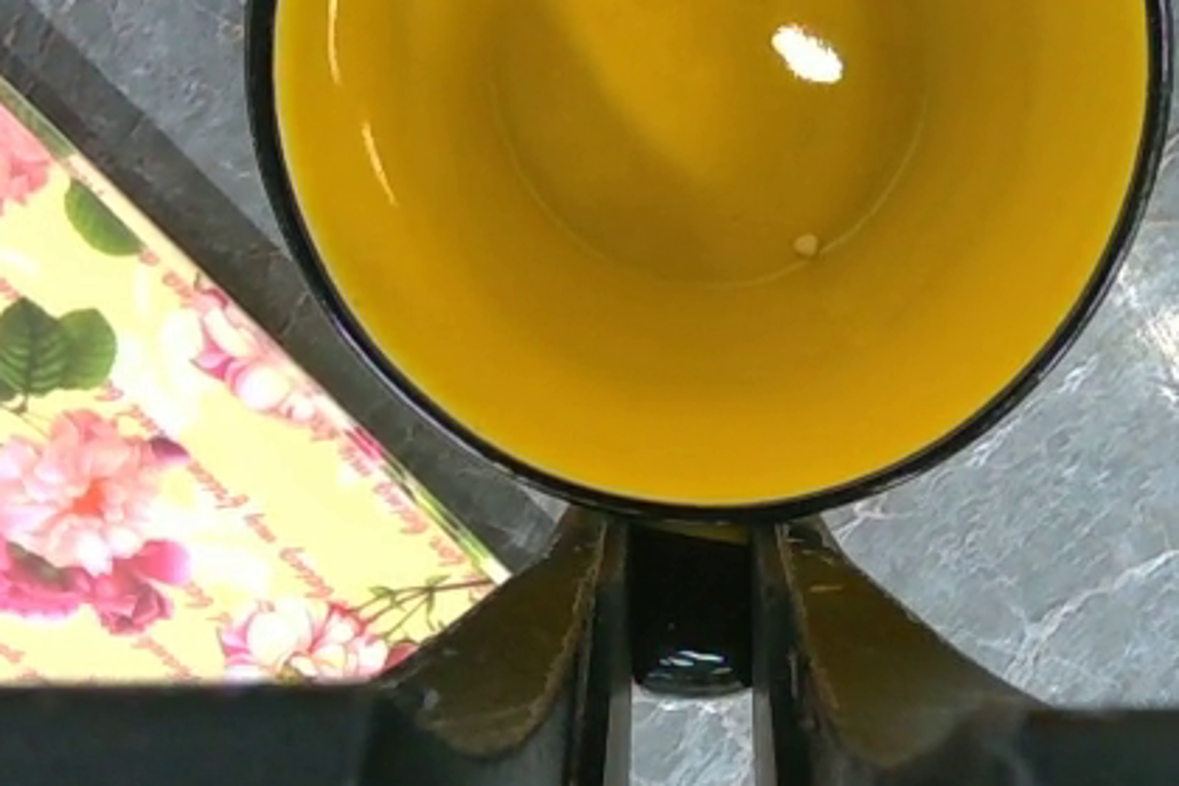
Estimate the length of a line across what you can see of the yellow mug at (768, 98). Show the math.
True size ≈ 9.1 cm
Opposite edges: (251, 98), (1166, 98)
Size in the image = 1166 - 251 = 915 px
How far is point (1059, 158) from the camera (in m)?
0.119
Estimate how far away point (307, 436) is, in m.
0.200
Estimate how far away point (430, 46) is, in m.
0.143
